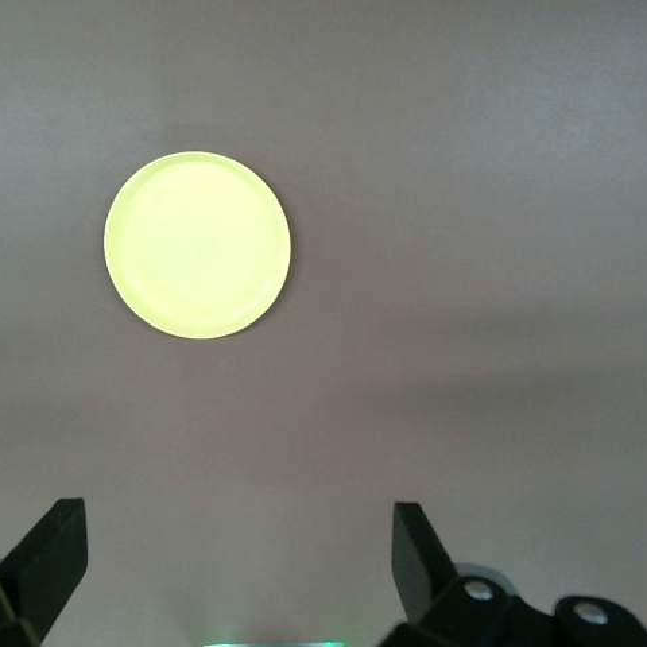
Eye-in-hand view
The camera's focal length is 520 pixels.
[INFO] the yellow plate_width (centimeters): 18.6
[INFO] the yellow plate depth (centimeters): 52.9
